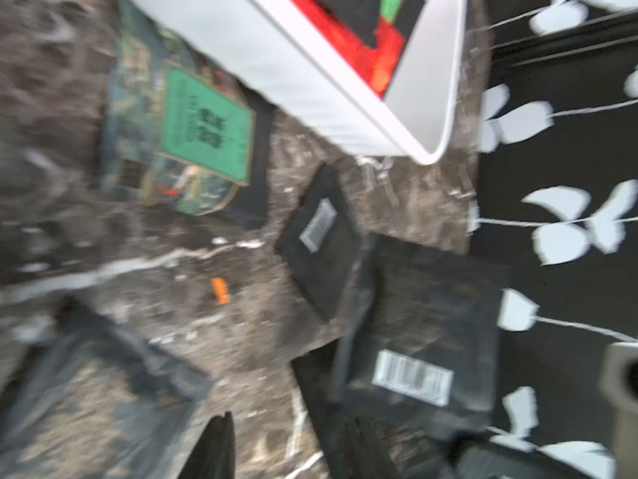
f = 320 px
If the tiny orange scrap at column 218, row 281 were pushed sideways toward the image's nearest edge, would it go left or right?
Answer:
Left
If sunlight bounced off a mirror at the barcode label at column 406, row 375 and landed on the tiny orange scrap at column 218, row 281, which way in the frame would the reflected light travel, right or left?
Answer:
Left
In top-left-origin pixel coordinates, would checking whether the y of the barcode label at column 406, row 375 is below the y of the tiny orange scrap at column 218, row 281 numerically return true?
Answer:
No
